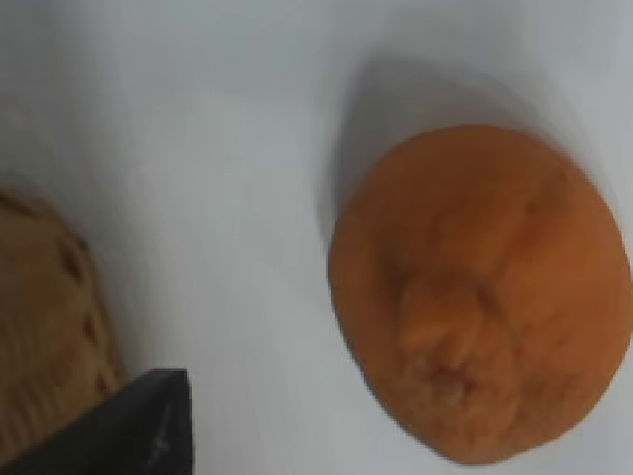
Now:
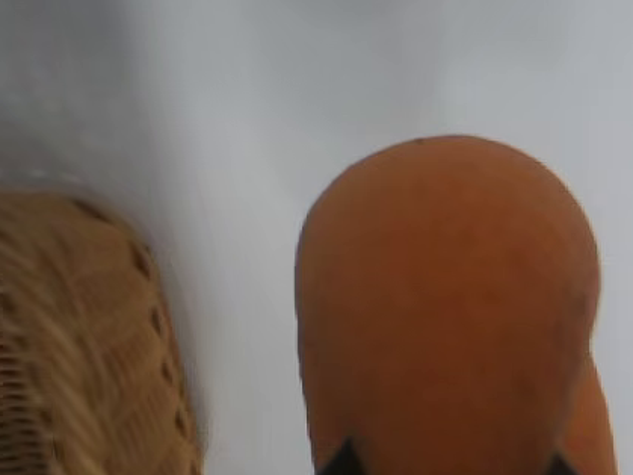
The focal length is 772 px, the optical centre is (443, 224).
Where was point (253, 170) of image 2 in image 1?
[197, 156]
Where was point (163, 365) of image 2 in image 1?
[98, 377]
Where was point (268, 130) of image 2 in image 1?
[213, 111]
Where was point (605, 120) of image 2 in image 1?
[612, 105]
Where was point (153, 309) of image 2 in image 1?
[86, 315]
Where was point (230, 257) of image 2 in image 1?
[176, 255]
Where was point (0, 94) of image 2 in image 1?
out of view
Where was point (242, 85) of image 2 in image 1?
[180, 57]
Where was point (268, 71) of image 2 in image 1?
[210, 41]
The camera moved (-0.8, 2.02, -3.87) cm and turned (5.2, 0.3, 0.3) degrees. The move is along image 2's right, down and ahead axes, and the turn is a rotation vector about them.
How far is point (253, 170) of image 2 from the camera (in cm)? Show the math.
Match in image 1: (197, 156)
Lens distortion: small
Without the rotation = (197, 156) rotated by (-5.2, -0.3, -0.3) degrees = (193, 227)
Shift in x = 193 - 253 = -60 px
Pixels from centre = 193 - 443 = -250 px
Depth = (focal length * move right - pixels from centre * move ahead) / shift = (772 * (-0.8) - (-250) * (-3.87)) / (-60) = (-617.6 - 967.5) / (-60) = -1585.1 / (-60) = 26.4 cm
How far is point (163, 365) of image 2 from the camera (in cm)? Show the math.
Match in image 1: (98, 377)
Lens distortion: small
Without the rotation = (98, 377) rotated by (-5.2, -0.3, -0.3) degrees = (86, 454)
Shift in y = 454 - 365 = 89 px
Pixels from centre = 454 - 224 = 230 px
Depth = (focal length * move down - pixels from centre * move ahead) / shift = (772 * 2.02 - 230 * (-3.87)) / 89 = (1559.44 - (-890.1)) / 89 = 2449.54 / 89 = 27.5 cm
